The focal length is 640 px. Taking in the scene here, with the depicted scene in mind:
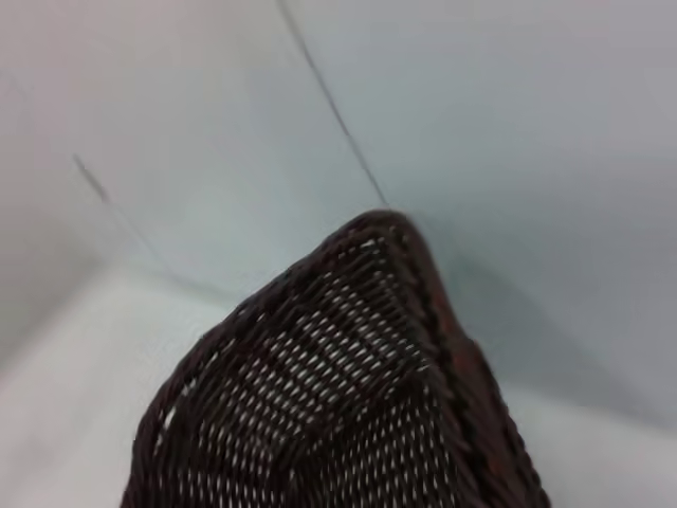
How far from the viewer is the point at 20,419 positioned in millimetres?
648

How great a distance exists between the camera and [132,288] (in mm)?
724

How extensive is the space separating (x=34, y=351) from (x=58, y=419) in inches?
5.92

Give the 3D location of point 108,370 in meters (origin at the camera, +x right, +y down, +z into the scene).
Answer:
(-0.231, 0.113, 0.628)

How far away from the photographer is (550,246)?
0.303m

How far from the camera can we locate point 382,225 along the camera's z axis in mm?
365

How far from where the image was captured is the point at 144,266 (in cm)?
73.7

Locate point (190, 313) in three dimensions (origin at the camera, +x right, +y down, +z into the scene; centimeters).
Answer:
(-15.1, 5.7, 62.6)

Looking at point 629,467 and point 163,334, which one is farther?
point 163,334

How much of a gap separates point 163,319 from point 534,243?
1.436 ft

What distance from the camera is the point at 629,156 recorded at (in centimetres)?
24.1

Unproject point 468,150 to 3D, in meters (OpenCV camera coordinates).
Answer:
(0.055, -0.047, 0.289)

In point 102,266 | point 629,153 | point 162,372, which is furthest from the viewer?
point 102,266

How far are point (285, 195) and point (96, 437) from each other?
30.0 cm

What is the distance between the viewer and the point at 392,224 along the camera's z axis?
0.359m

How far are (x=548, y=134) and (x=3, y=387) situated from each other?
2.231 feet

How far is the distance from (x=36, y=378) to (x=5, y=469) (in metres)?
0.115

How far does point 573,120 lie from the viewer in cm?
24.3

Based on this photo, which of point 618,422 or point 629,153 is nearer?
point 629,153

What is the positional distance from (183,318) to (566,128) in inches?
18.23

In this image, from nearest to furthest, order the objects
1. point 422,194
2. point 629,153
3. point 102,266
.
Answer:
point 629,153, point 422,194, point 102,266

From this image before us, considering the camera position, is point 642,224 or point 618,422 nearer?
point 642,224

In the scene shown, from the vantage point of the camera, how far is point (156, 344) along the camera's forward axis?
61.9cm
